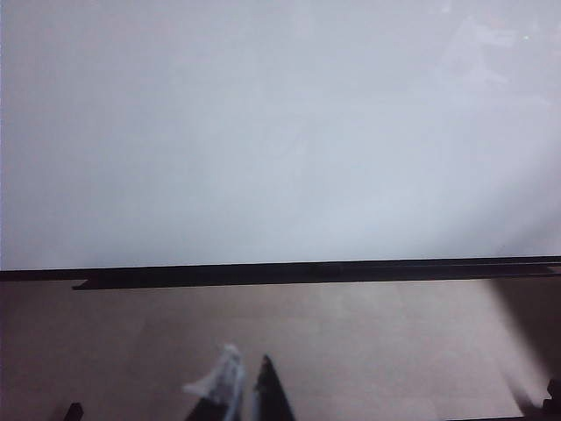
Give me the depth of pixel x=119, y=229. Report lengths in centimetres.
50.2

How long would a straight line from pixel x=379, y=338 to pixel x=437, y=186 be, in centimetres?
98.5

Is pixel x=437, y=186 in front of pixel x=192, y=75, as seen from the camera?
no

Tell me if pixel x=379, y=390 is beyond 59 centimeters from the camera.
yes

